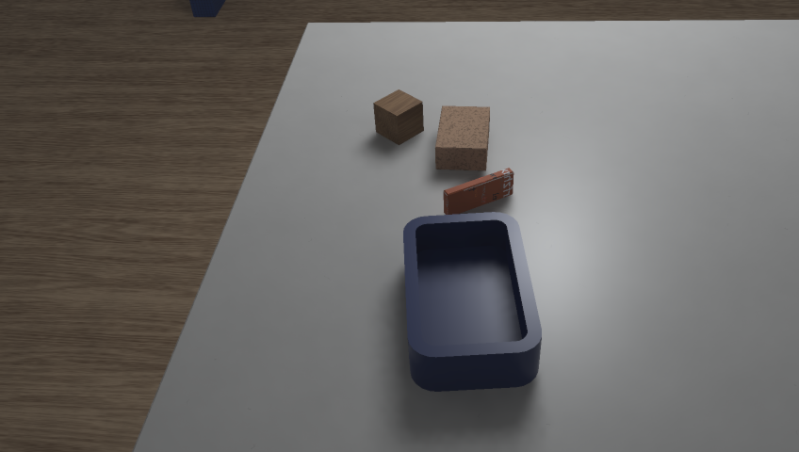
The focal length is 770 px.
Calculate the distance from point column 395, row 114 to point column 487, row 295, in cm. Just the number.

21.0

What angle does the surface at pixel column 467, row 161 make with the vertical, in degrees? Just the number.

0

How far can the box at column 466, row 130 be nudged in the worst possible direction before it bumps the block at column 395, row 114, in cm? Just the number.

1.6

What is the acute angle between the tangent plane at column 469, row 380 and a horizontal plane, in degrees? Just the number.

90

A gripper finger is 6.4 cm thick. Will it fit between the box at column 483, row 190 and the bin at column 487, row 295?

no

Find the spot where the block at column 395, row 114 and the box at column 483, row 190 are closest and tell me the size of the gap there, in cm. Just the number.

10.3

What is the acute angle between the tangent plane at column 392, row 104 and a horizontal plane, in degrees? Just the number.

0

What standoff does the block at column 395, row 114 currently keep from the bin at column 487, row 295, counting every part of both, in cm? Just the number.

14.1

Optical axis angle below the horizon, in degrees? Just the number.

41

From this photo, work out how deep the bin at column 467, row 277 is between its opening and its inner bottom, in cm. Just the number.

2.5

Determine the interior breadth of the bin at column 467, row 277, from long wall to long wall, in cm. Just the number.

6.5

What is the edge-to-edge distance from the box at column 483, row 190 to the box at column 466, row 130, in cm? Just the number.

3.1

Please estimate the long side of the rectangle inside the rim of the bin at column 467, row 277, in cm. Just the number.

11.4

